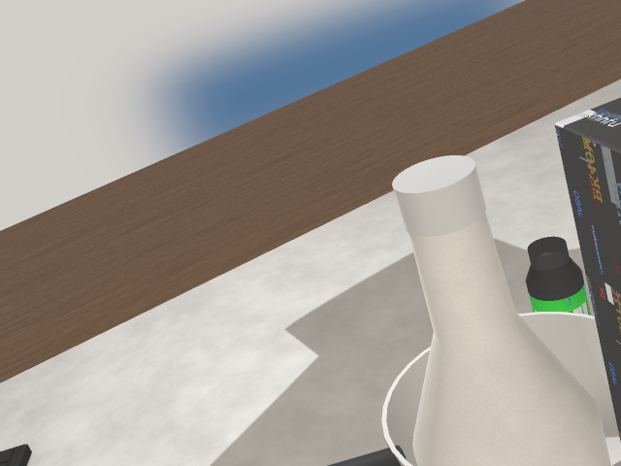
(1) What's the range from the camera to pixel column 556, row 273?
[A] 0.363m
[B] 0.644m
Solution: B
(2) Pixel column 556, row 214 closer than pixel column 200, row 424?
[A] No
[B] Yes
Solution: A
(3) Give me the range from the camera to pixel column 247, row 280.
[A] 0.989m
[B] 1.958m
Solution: A
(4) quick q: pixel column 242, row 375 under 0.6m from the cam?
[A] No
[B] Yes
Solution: A
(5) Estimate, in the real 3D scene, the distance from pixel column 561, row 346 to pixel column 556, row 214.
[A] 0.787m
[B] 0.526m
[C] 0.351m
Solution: C
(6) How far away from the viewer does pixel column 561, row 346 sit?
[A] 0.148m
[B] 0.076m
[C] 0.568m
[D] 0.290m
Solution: C
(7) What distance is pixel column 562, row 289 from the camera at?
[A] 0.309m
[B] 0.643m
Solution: B
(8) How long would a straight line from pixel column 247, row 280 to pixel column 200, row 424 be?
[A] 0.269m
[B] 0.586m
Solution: A
